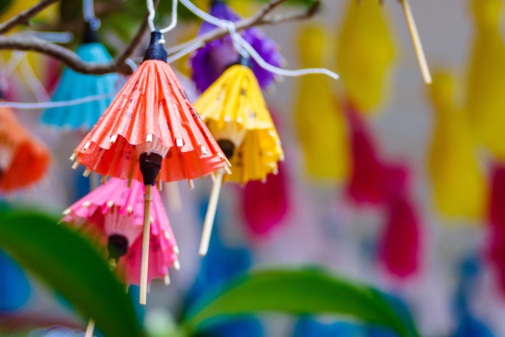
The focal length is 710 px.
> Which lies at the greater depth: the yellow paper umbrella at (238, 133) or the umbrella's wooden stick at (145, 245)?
the yellow paper umbrella
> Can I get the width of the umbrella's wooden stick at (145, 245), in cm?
0.2 cm
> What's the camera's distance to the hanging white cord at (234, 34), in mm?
313 mm
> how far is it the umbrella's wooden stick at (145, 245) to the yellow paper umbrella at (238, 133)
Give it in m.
0.071 m
